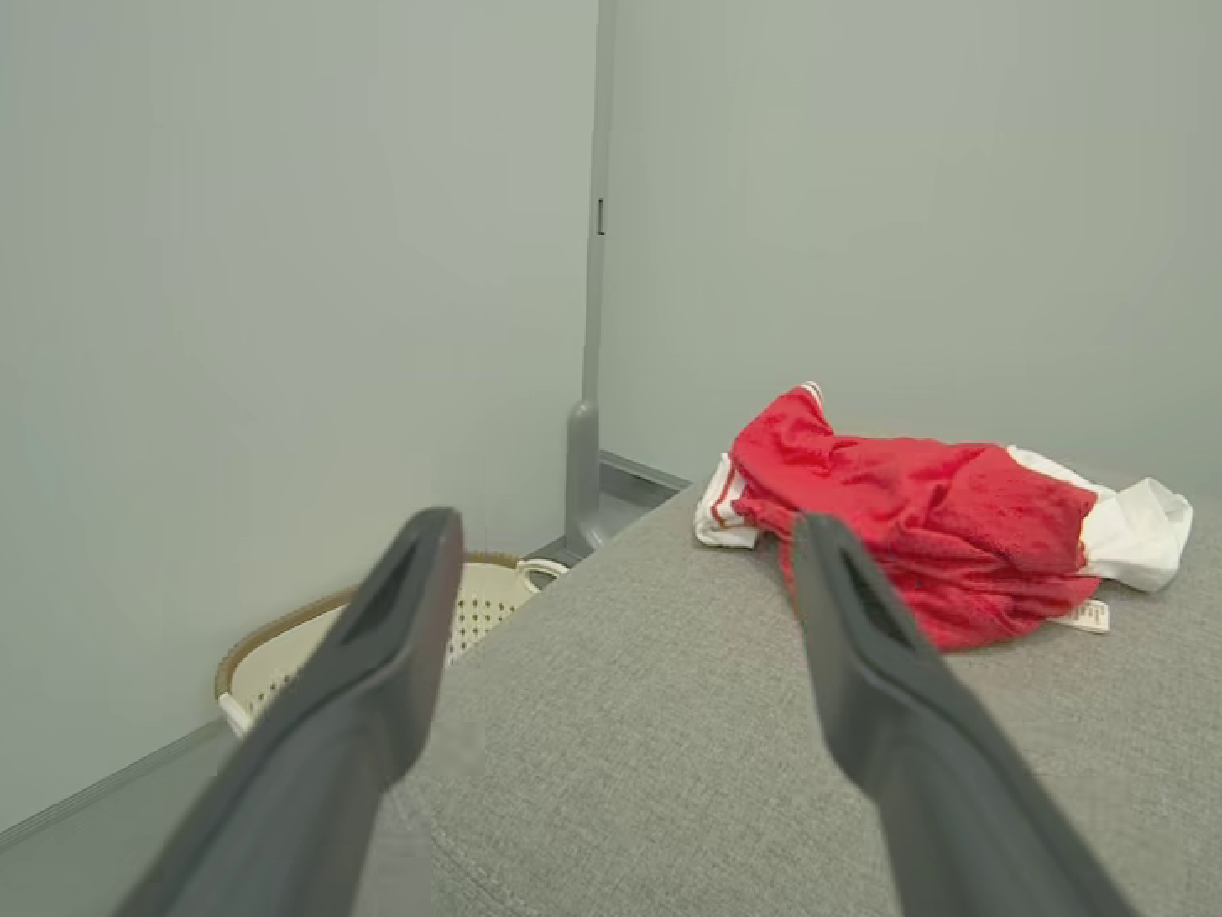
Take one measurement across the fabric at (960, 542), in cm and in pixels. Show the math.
True size ≈ 20.2 cm
Endpoints: (741, 432), (1080, 602)
Size in the image = √((1080 − 741)² + (602 − 432)²) = 379 px
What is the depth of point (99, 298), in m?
0.502
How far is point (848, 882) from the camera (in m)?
0.271
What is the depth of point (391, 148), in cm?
62.1
